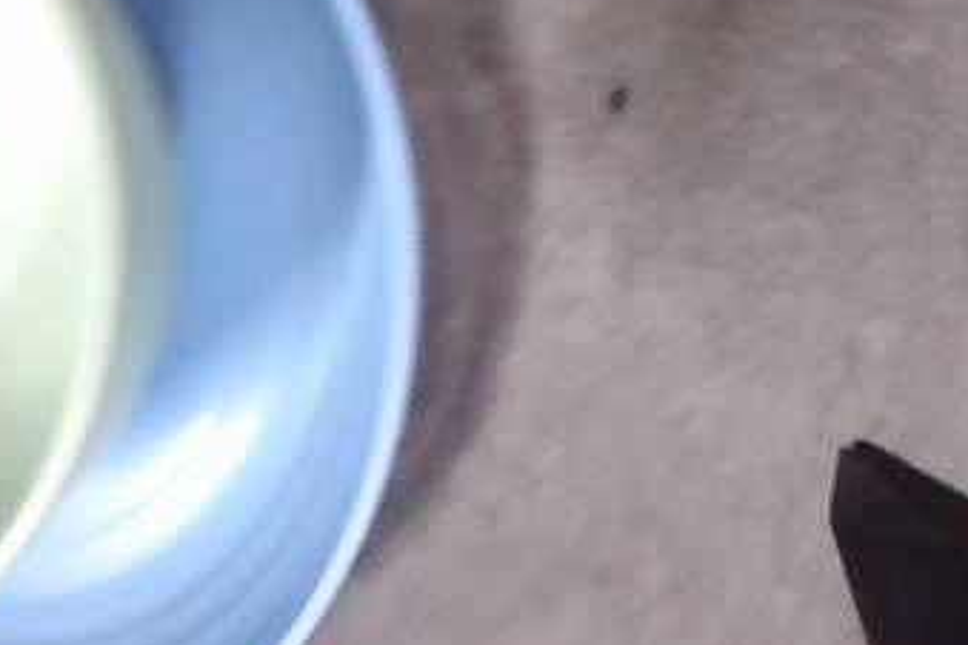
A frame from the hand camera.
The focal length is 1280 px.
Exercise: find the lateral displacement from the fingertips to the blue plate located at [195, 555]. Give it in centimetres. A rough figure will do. left: 3 cm
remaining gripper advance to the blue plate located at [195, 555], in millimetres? about 92 mm
